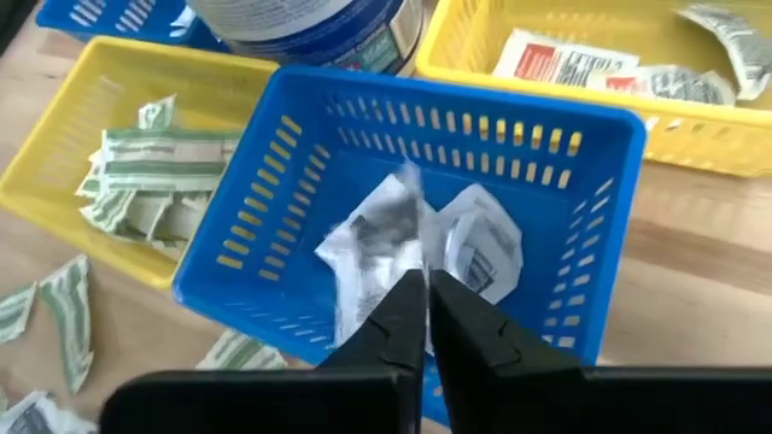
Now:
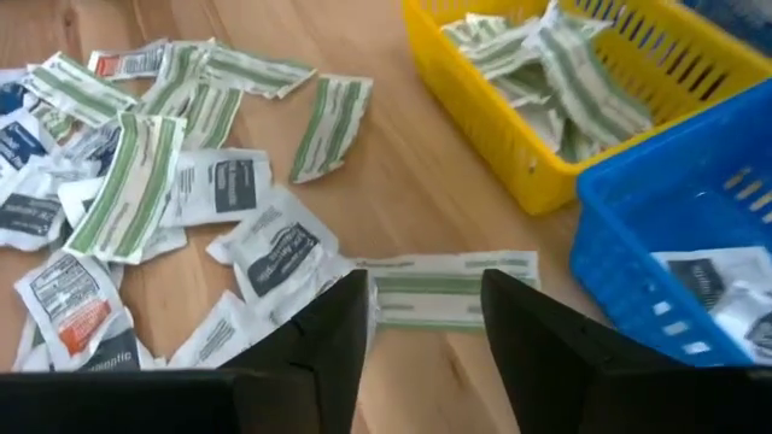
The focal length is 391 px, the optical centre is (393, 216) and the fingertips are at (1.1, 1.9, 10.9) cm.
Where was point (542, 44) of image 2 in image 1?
[115, 178]
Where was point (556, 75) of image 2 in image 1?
[154, 182]
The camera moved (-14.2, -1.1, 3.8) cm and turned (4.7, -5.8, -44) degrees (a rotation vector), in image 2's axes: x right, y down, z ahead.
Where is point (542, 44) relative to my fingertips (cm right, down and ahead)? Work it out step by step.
Match in image 1: (115, 178)
Lens distortion: small
With the camera's turn undone = (115, 178) rotated by (-4.7, 5.8, 44) degrees = (256, 54)
Disparity in x = 256 - 542 = -286 px
Pixels from centre = 256 - 393 = -137 px
Depth = (focal length · move right - pixels from centre · move ahead) / disparity = (391 · (-14.2) - (-137) · 3.8) / (-286) = (-5552.2 - (-520.6)) / (-286) = -5031.6 / (-286) = 17.6 cm
Right of the camera = (x - centre x) · depth / focal length = (542 - 393) · 17.6 / 391 = 6.7 cm
Down from the camera = (y - centre y) · depth / focal length = (44 - 216) · 17.6 / 391 = -7.7 cm
From the fingertips = (right, down, depth) - fingertips = (6.7, -7.7, 17.6) - (1.1, 1.9, 10.9) = (5.6, -9.6, 6.7) cm
Would closing now pinch that exact spot? no
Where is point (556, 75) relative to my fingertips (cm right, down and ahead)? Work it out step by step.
Match in image 1: (154, 182)
Lens distortion: small
With the camera's turn undone = (154, 182) rotated by (-4.7, 5.8, 44) degrees = (278, 80)
Disparity in x = 278 - 556 = -278 px
Pixels from centre = 278 - 393 = -115 px
Depth = (focal length · move right - pixels from centre · move ahead) / disparity = (391 · (-14.2) - (-115) · 3.8) / (-278) = (-5552.2 - (-437)) / (-278) = -5115.2 / (-278) = 18.4 cm
Right of the camera = (x - centre x) · depth / focal length = (556 - 393) · 18.4 / 391 = 7.7 cm
Down from the camera = (y - centre y) · depth / focal length = (75 - 216) · 18.4 / 391 = -6.6 cm
From the fingertips = (right, down, depth) - fingertips = (7.7, -6.6, 18.4) - (1.1, 1.9, 10.9) = (6.6, -8.5, 7.5) cm
Would closing now pinch that exact spot? no
